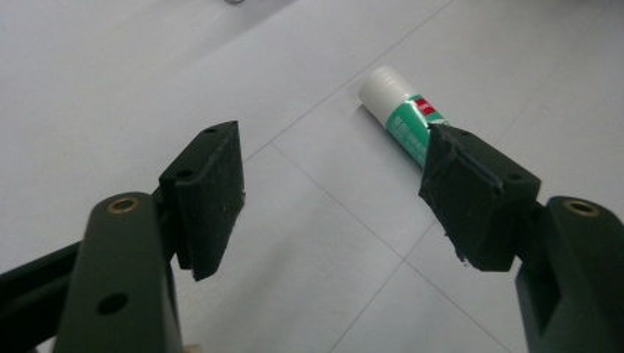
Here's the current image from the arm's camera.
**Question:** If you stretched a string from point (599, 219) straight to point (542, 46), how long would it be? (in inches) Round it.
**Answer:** Just about 9in.

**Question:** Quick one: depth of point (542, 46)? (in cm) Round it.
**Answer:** Looks like 23cm.

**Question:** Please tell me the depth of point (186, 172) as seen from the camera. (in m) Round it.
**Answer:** Looks like 0.08m.

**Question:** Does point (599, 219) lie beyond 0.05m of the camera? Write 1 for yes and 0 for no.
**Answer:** 1

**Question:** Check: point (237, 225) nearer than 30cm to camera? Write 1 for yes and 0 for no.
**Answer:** 1

